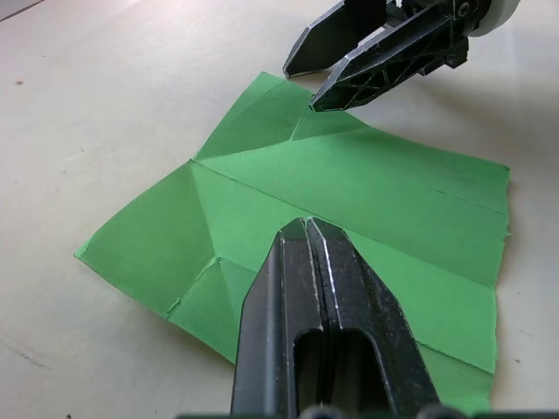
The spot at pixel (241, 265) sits twelve centimetres from the camera.
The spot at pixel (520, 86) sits twenty centimetres from the camera.
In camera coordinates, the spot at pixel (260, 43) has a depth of twenty-two centimetres.
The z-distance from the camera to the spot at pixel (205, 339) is eleven centimetres.
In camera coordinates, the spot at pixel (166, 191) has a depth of fourteen centimetres.
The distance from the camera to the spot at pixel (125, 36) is twenty-two centimetres.
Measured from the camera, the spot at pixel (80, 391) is ten centimetres away.
